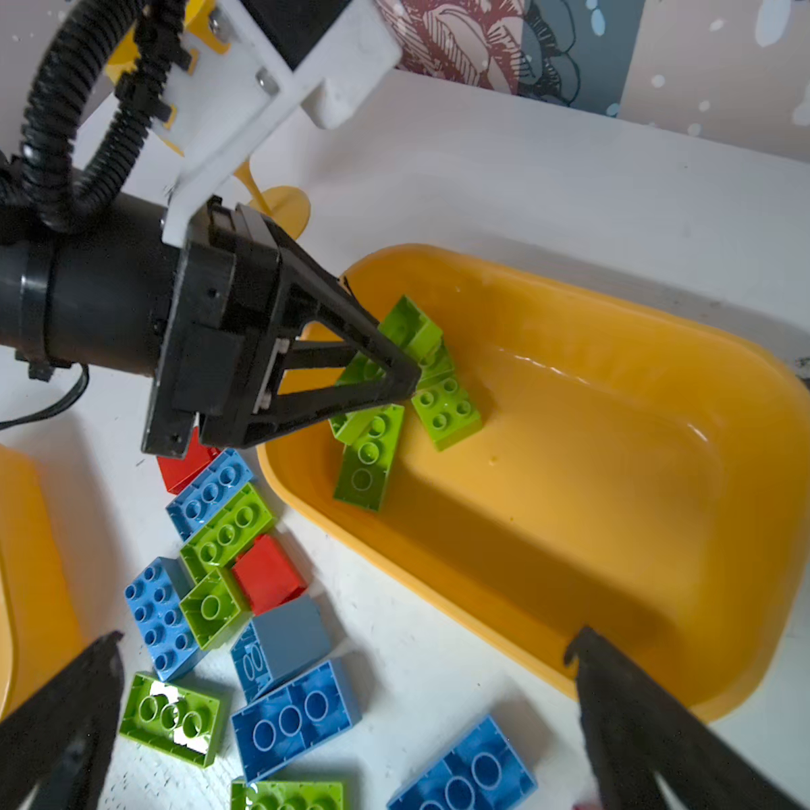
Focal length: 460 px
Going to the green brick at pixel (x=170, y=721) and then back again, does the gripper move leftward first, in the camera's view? yes
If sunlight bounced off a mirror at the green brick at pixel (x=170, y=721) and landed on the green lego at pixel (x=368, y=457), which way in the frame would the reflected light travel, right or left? right
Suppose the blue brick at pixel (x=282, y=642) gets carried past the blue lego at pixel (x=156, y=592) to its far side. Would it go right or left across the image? left
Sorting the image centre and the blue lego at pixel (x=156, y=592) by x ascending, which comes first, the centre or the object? the object
